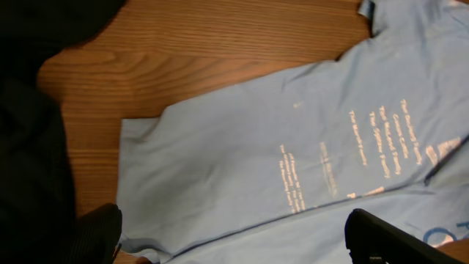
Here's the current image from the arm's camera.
Prompt: Say whether the arm needs to shift left or right to align with the T-shirt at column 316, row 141. Answer in a sentence.
Response: Relative to the end effector, the T-shirt falls on the right.

